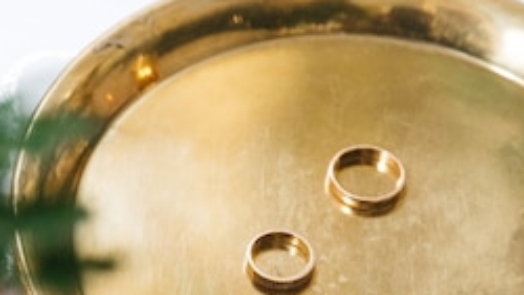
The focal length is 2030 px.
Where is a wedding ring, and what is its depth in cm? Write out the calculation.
Position in the image: (378, 189)
Edges: (328, 170), (403, 189)
Apparent span = √((403 − 328)² + (189 − 170)²) = 77 px
Physical span ≈ 2.2 cm
Distance = focal length × physical span ÷ apparent span = 2030 × 2.2 ÷ 77 = 58.0 cm
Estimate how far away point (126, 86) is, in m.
0.592
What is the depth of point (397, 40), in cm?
60.5
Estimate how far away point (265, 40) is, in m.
0.608
